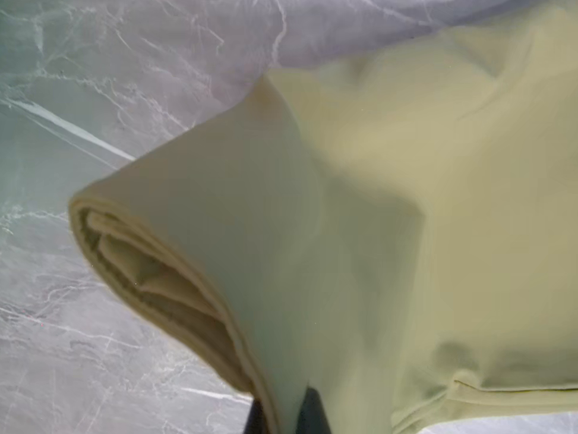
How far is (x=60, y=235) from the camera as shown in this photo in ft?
0.819

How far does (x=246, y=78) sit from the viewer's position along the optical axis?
0.758 ft

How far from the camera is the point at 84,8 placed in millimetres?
230

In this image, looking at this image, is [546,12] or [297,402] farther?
[546,12]

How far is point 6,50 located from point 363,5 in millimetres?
216

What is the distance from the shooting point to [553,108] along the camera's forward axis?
0.221 metres

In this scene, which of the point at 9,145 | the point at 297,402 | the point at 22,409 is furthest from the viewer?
the point at 22,409

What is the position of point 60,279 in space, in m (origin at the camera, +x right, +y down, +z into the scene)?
(-0.143, 0.036, 0.254)

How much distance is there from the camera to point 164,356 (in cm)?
25.7

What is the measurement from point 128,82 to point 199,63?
1.77 inches

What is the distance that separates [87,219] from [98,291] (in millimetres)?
177

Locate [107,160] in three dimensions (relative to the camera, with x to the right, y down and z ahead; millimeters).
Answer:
(-111, -33, 242)

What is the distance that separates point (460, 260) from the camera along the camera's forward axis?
0.236 m

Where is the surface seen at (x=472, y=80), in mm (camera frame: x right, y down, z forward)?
(102, -71, 217)

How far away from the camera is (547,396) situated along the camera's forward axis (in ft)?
0.799

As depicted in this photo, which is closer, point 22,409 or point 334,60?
point 334,60

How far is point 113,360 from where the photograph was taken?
10.21 inches

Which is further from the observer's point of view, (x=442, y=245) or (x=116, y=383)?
(x=116, y=383)

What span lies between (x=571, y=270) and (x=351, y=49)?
0.569ft

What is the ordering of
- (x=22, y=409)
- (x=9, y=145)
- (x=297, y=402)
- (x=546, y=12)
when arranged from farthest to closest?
(x=22, y=409)
(x=9, y=145)
(x=546, y=12)
(x=297, y=402)

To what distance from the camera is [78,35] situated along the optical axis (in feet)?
0.762

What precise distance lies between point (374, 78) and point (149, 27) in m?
0.136

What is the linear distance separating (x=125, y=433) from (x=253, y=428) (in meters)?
0.228
